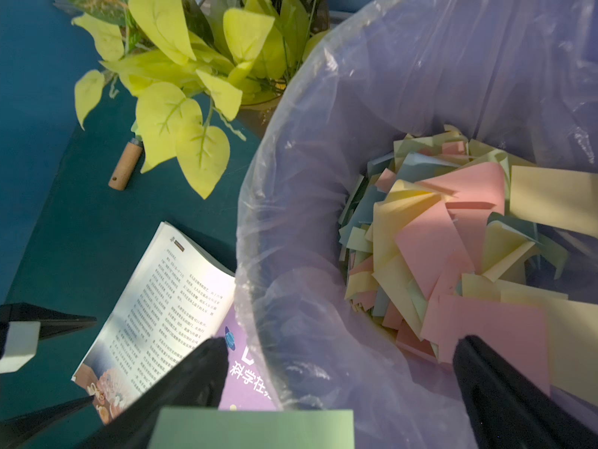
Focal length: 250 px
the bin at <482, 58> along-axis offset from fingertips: 13.0 cm
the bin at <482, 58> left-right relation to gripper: Right
